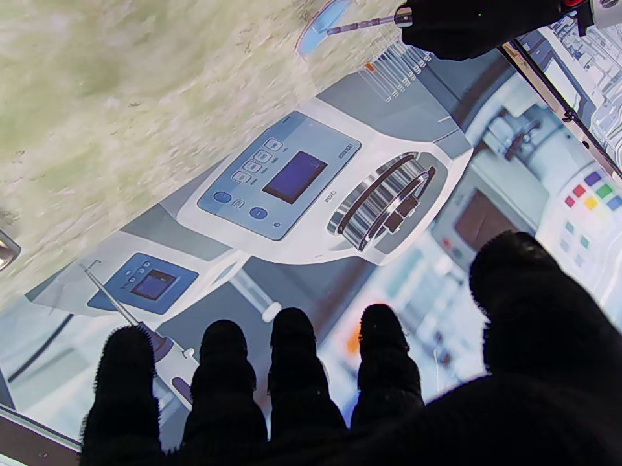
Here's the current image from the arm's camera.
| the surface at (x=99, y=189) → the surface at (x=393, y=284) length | 54 centimeters |
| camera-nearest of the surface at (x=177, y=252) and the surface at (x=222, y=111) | the surface at (x=222, y=111) |
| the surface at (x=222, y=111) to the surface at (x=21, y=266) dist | 27 centimeters |
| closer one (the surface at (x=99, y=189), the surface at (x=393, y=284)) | the surface at (x=99, y=189) |
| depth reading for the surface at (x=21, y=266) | 36 centimeters |
